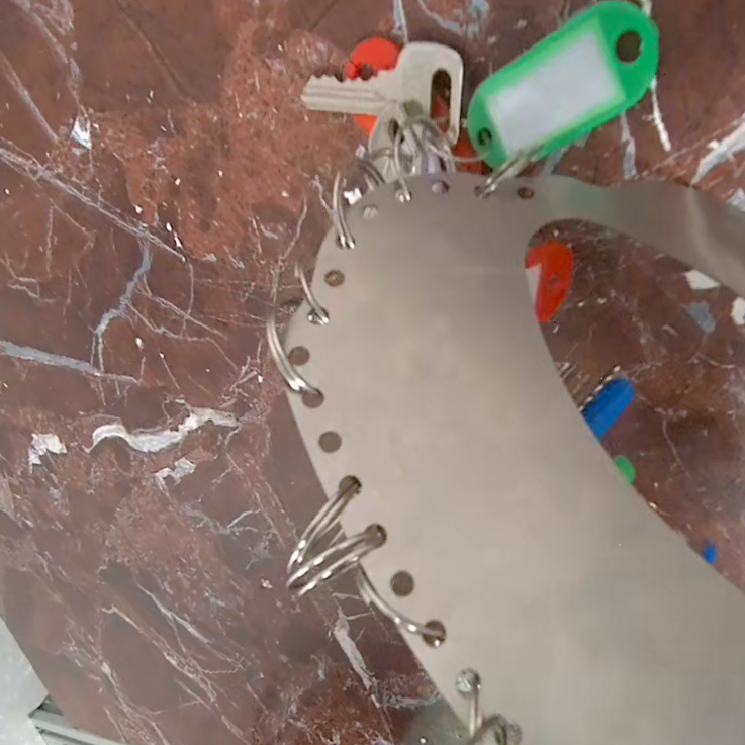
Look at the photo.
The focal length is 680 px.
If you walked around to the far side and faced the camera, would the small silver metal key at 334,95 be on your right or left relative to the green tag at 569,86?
right

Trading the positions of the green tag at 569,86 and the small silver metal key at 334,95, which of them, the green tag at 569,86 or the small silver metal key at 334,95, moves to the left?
the green tag

